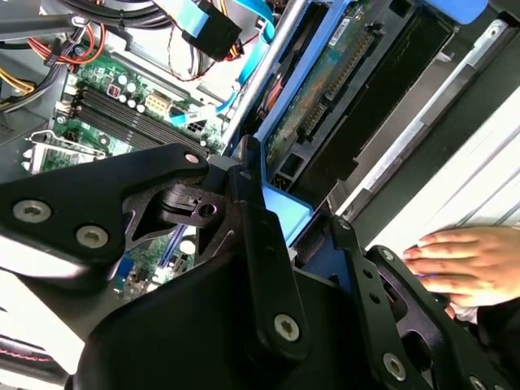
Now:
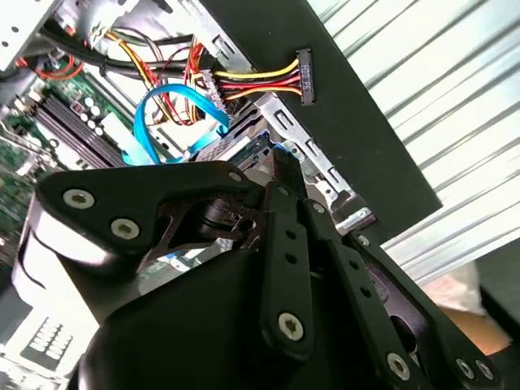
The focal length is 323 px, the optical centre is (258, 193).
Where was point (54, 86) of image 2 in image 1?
[85, 78]
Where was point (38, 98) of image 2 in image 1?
[74, 92]
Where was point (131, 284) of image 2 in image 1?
on the gripper
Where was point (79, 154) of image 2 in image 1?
[130, 143]
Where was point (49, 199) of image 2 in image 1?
on the gripper
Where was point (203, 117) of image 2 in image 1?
[241, 52]
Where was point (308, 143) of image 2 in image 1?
out of view
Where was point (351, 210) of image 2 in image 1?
[474, 32]
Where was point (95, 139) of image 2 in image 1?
[140, 119]
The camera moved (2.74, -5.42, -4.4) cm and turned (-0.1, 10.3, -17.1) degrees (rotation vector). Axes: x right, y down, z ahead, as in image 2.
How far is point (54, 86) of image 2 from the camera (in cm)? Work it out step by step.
Match in image 1: (85, 78)
Lens distortion: small
Corrected for the turn = (85, 78) rotated by (0.1, -10.3, 17.1) degrees = (51, 4)
Disparity in y = 4 - 86 = -82 px
Pixels from centre = 4 - 193 = -189 px
Depth = (focal length * move down - pixels from centre * move ahead) / disparity = (323 * (-5.42) - (-189) * (-4.4)) / (-82) = (-1750.66 - 831.6) / (-82) = -2582.26 / (-82) = 31.5 cm
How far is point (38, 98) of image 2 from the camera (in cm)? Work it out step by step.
Match in image 1: (74, 92)
Lens distortion: small
Corrected for the turn = (74, 92) rotated by (0.1, -10.3, 17.1) degrees = (33, 14)
Disparity in y = 14 - 98 = -84 px
Pixels from centre = 14 - 193 = -179 px
Depth = (focal length * move down - pixels from centre * move ahead) / disparity = (323 * (-5.42) - (-179) * (-4.4)) / (-84) = (-1750.66 - 787.6) / (-84) = -2538.26 / (-84) = 30.2 cm
